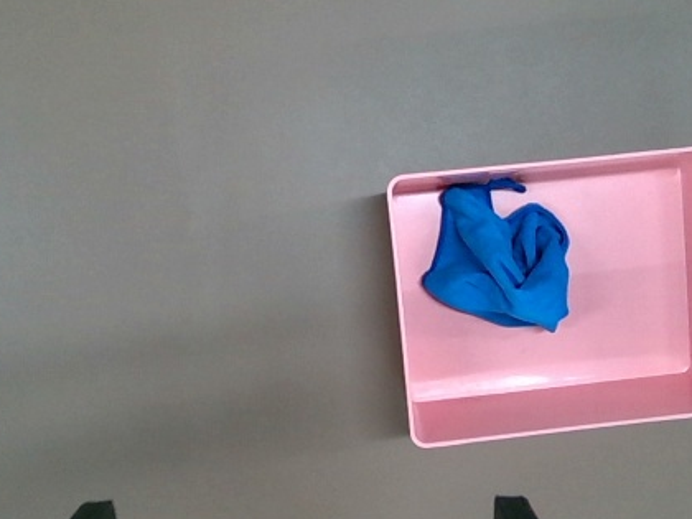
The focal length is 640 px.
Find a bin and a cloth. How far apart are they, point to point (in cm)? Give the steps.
Bin: pixel (575, 414), depth ≈ 60.2 cm
Cloth: pixel (501, 264), depth ≈ 58.6 cm
Offset across the image ≈ 16.0 cm
Depth offset = 60.2 - 58.6 = 1.6 cm
Distance = sqrt(offset across the image^2 + depth offset^2) = sqrt(16.0^2 + 1.6^2) = 16.1 cm
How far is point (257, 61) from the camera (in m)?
0.624
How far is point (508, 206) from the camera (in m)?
0.645
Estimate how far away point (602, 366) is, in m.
0.665
